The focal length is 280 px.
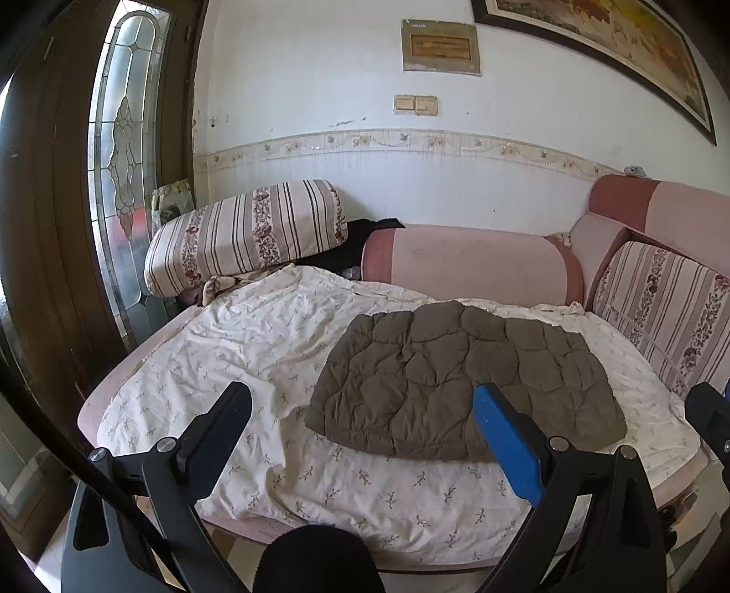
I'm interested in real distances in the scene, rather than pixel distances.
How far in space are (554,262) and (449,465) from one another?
82.3 cm

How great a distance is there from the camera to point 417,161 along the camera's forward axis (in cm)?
100.6

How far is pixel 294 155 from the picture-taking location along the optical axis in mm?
1073

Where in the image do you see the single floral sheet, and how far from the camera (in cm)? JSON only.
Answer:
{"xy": [256, 346], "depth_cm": 61.8}

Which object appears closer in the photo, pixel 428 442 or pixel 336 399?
pixel 428 442

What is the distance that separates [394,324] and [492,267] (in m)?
0.50

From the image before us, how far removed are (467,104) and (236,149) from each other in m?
1.05

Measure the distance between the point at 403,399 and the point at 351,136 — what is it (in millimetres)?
1043

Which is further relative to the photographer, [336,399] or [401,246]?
[401,246]

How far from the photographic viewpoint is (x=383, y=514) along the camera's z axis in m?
0.28

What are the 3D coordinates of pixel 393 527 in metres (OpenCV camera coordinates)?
(0.036, 0.270, 0.262)

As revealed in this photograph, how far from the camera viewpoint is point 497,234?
3.228 feet

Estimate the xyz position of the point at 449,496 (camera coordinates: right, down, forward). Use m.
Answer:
(0.114, 0.253, 0.298)

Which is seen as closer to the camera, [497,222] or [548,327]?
[548,327]

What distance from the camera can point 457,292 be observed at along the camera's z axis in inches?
33.86

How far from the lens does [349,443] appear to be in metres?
0.35

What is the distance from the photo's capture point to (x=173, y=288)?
0.85 m

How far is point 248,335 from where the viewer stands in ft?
2.19
